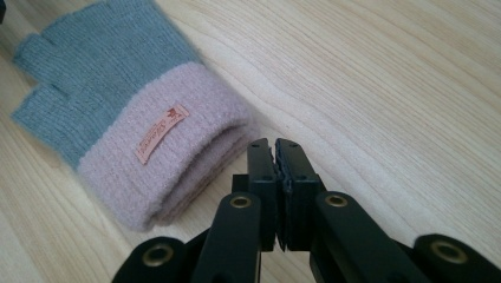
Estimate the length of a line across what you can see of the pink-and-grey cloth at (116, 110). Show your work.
Actual size ≈ 10.4 cm
Endpoints: (66, 161), (187, 42)
Apparent size = √((187 - 66)² + (161 - 42)²) = 170 px
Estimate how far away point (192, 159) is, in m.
0.113
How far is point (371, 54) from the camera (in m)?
0.170
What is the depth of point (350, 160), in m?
0.150
